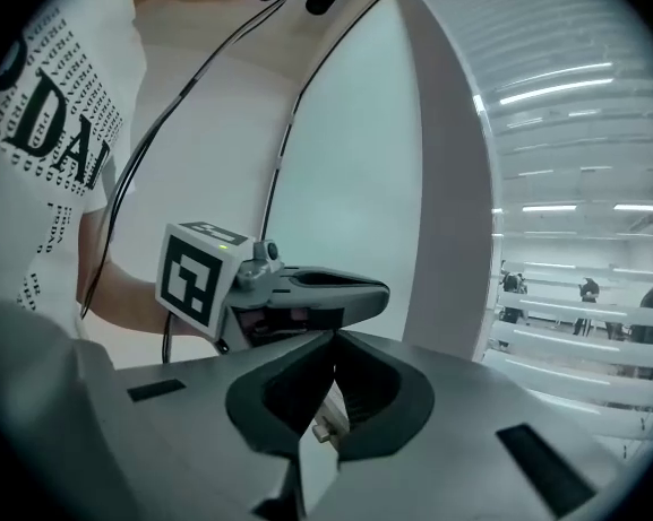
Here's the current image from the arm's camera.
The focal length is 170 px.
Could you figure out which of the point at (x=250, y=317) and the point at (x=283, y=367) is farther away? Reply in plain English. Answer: Farther: the point at (x=250, y=317)
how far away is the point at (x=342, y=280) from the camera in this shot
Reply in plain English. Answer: The point at (x=342, y=280) sits about 157 mm away.
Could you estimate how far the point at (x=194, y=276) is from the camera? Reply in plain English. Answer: Approximately 90 mm.
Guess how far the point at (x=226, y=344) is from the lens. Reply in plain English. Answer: Maybe 102 mm.
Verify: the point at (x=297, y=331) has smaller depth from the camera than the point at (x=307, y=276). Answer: yes
